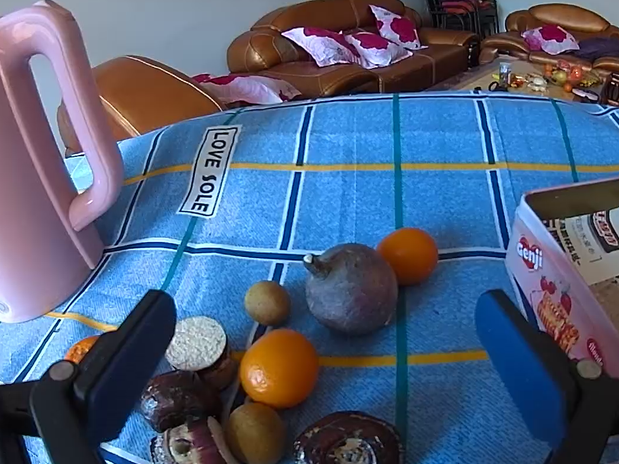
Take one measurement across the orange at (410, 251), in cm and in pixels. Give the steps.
Actual size ≈ 3.4 cm
Opposite edges: (396, 230), (427, 278)
Size in pixels = √((427 - 396)² + (278 - 230)²) = 57 px
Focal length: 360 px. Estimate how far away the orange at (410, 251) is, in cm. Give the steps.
Depth = focal length · actual size / size in pixels = 360 · 3.4 / 57 = 21.5 cm
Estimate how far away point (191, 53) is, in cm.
209.9
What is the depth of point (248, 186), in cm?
27.9
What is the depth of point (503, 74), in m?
1.50
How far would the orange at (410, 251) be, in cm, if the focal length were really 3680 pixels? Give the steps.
Depth = focal length · actual size / size in pixels = 3680 · 3.4 / 57 = 219.5 cm
